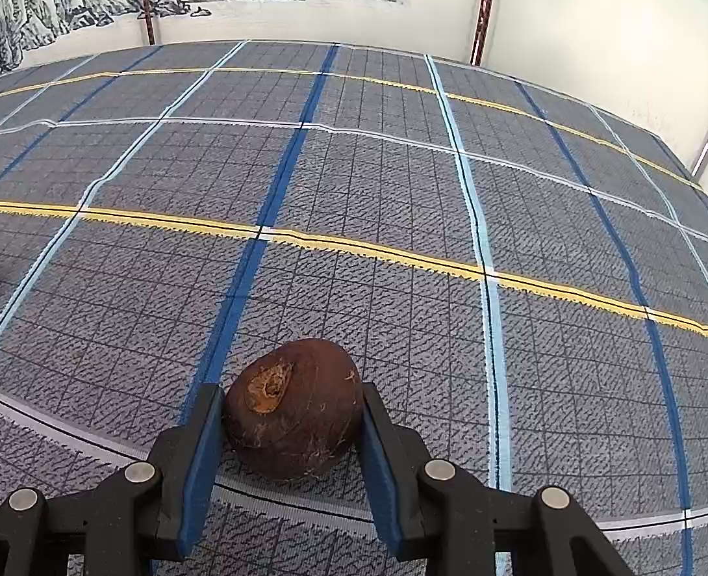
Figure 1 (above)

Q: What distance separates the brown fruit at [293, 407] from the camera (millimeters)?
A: Around 96 millimeters.
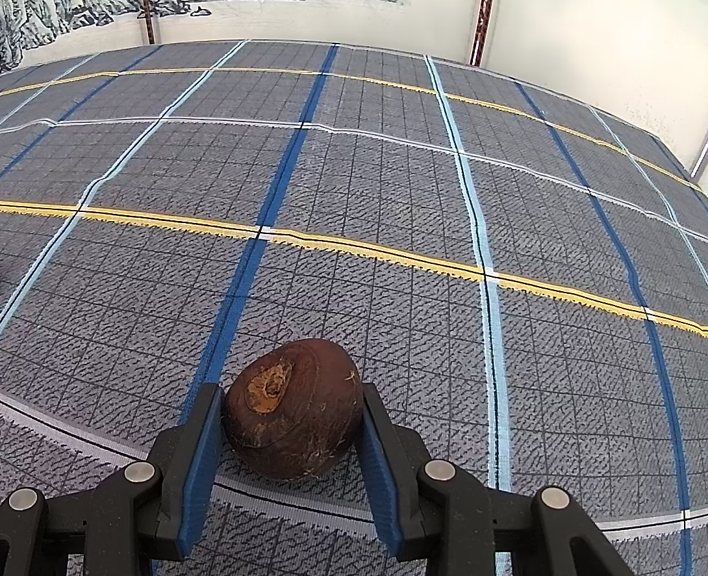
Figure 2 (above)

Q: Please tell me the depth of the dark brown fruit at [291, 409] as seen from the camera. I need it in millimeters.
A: Around 95 millimeters.
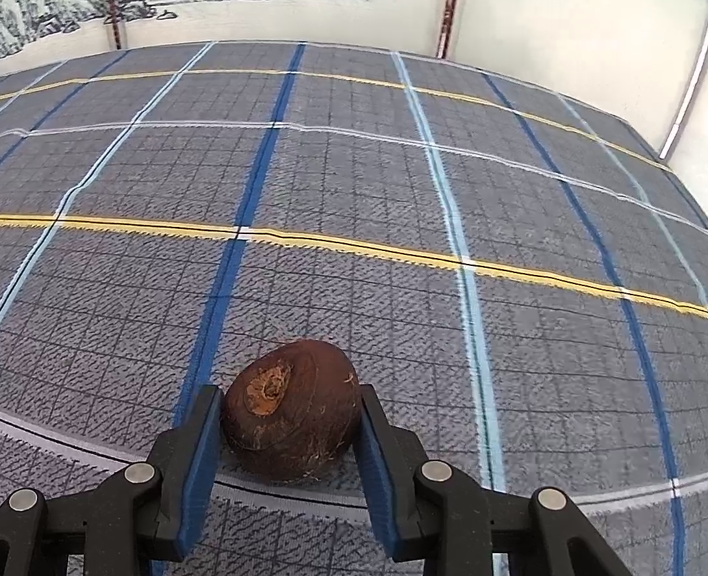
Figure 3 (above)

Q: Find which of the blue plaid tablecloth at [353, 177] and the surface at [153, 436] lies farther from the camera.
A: The blue plaid tablecloth at [353, 177], by depth.
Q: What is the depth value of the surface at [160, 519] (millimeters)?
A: Depth: 61 millimeters.
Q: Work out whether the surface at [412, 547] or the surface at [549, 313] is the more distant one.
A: The more distant is the surface at [549, 313].
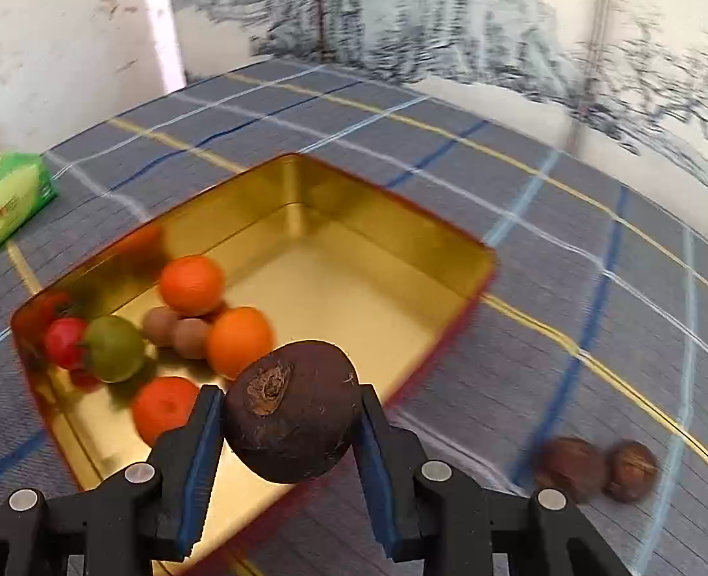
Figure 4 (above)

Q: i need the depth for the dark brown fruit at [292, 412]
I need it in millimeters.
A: That's 97 millimeters.
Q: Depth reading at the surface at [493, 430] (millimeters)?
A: That's 196 millimeters.
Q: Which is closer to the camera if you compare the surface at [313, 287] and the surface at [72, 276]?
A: The surface at [72, 276] sits closer.
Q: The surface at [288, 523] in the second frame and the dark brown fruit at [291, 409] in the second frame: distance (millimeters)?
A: About 38 millimeters, straight-line.
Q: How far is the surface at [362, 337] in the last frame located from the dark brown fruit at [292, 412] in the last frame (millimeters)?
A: About 139 millimeters, straight-line.
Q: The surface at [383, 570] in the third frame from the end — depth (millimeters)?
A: 93 millimeters or so.
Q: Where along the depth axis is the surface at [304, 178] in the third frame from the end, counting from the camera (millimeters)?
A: That's 205 millimeters.
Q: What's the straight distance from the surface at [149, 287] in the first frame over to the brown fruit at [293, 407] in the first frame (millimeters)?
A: Approximately 90 millimeters.
